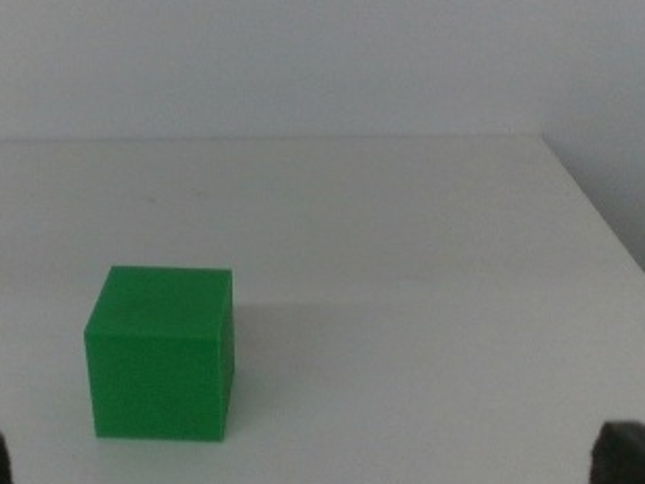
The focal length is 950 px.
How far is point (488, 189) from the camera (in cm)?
59.3
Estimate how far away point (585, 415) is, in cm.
39.8
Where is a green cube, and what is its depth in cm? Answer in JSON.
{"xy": [162, 323], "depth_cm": 35.8}
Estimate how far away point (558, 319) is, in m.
0.463
